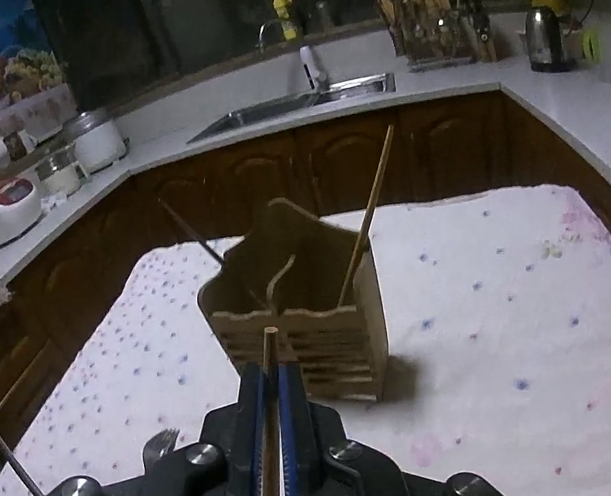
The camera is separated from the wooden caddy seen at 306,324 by 336 millimetres.
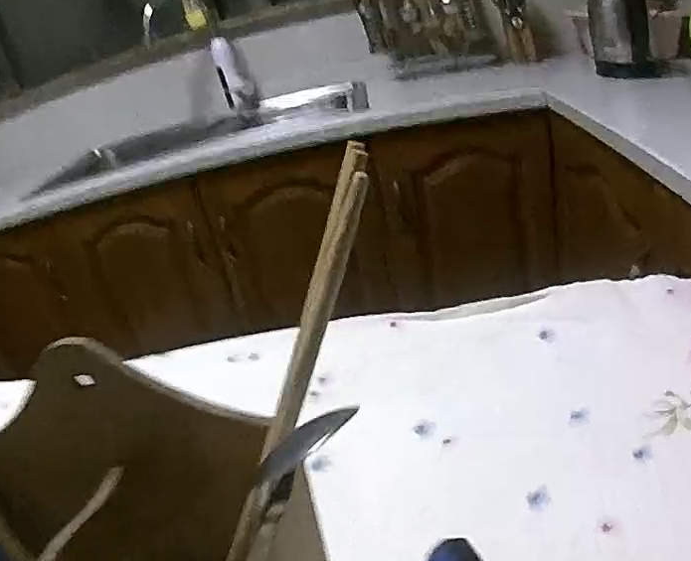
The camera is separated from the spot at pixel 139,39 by 1825 millimetres.
